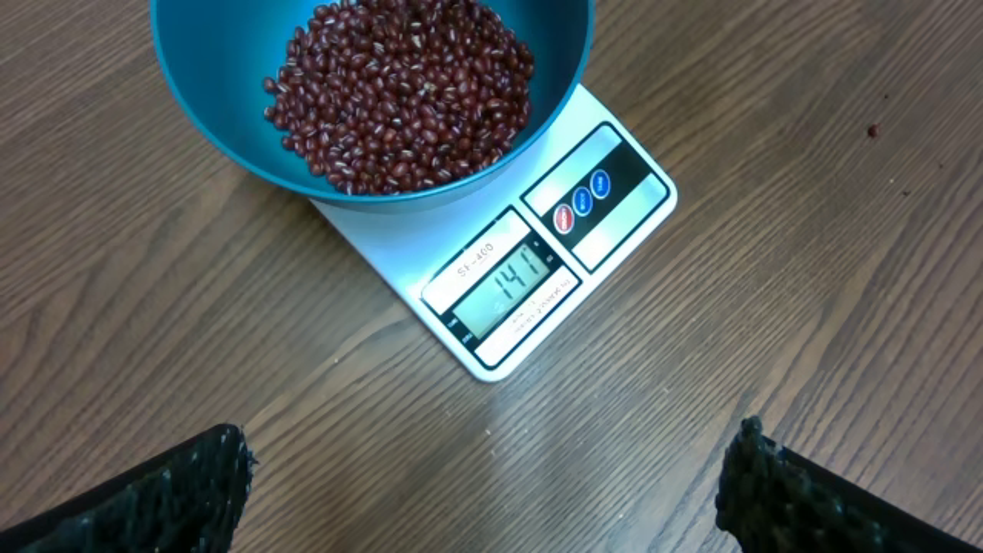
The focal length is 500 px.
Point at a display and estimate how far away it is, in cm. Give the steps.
Location: (519, 274)
Endpoints: (465, 324), (538, 256)
Size in the image = sqrt((538 - 465)**2 + (324 - 256)**2) = 100 px
Actual size ~ 5.2 cm
Depth = focal length * actual size / size in the image = 500 * 5.2 / 100 = 26.0 cm
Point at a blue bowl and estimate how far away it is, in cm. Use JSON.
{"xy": [220, 37], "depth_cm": 21.4}
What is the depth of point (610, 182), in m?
0.273
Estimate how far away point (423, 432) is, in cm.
25.8
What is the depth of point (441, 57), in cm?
23.6
